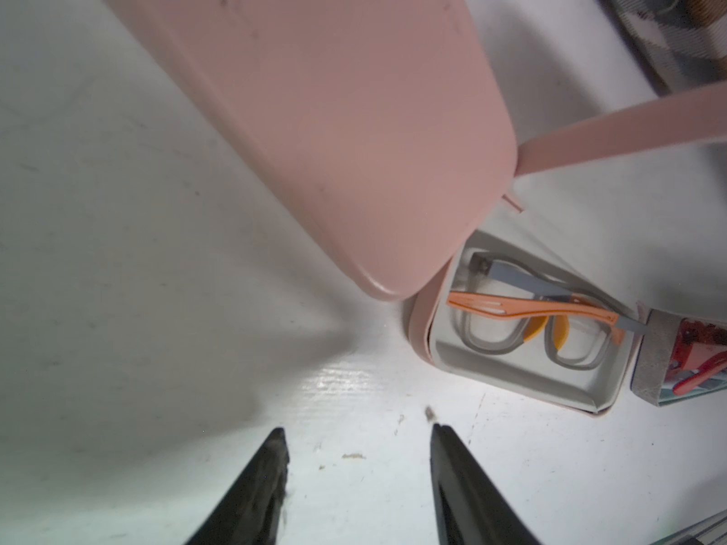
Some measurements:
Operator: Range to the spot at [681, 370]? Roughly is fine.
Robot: 205 millimetres
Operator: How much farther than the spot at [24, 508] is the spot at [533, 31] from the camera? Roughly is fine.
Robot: 40 millimetres
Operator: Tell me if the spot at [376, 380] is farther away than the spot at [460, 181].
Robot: Yes
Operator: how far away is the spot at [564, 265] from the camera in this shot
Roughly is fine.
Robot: 158 millimetres
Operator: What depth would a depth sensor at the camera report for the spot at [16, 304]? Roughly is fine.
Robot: 75 millimetres
